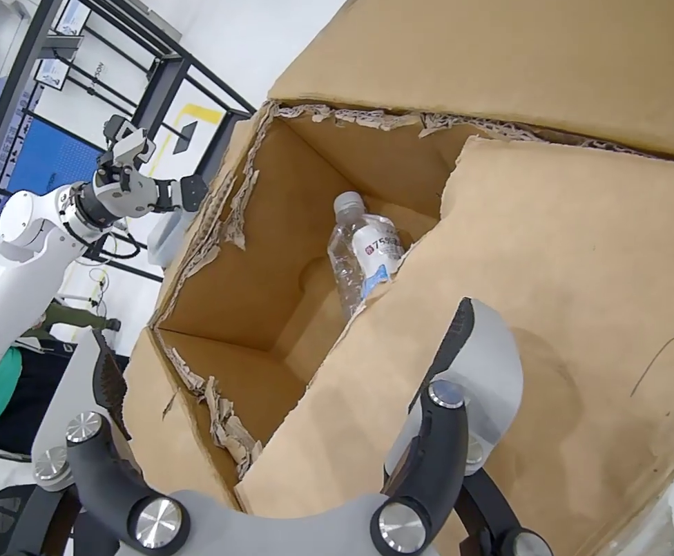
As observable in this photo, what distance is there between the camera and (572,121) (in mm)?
124

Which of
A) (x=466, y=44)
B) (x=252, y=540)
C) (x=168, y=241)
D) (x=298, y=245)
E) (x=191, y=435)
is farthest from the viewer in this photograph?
(x=168, y=241)

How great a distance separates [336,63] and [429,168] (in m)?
0.09

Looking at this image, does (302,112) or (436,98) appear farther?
(302,112)

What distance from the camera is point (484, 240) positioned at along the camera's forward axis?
0.14 meters

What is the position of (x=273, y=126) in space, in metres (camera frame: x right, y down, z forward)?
(-0.056, -0.126, 0.279)

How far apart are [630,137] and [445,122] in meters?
0.07

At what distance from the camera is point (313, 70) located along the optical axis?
0.24 meters

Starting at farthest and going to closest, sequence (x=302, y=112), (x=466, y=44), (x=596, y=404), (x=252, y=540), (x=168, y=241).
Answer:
(x=168, y=241)
(x=302, y=112)
(x=466, y=44)
(x=596, y=404)
(x=252, y=540)

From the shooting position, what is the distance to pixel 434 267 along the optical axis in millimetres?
147

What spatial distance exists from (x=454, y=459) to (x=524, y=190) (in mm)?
110

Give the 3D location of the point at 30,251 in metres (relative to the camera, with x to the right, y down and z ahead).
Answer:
(-0.408, -0.038, 0.390)

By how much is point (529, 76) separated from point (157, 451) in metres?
0.30

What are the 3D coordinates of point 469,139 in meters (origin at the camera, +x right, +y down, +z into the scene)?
(0.058, -0.062, 0.159)

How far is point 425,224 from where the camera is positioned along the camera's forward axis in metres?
0.34

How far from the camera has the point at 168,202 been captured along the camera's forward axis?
1.431ft

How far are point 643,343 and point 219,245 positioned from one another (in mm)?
278

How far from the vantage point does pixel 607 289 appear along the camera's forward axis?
110 millimetres

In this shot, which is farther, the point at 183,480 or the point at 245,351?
the point at 245,351

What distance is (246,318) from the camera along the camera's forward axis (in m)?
0.35

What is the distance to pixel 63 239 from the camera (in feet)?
1.30

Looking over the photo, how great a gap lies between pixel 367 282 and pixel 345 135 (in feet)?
0.38

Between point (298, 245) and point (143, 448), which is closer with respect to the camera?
point (143, 448)
